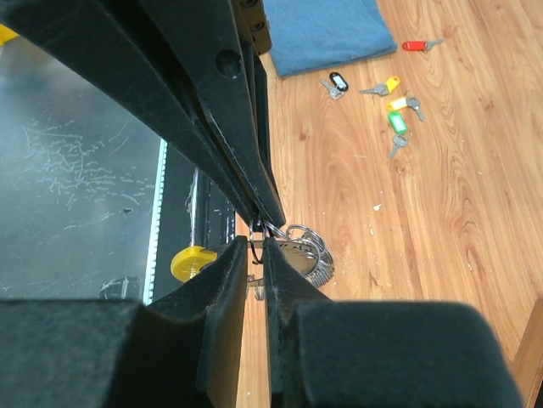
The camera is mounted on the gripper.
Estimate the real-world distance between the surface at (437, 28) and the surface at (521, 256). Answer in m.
~0.475 m

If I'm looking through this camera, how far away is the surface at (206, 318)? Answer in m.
~0.062 m

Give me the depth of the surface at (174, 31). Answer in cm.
~8.7 cm

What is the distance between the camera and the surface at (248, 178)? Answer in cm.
~13.0 cm

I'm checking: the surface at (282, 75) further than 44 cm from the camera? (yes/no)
yes

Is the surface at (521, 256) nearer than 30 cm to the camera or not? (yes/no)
no

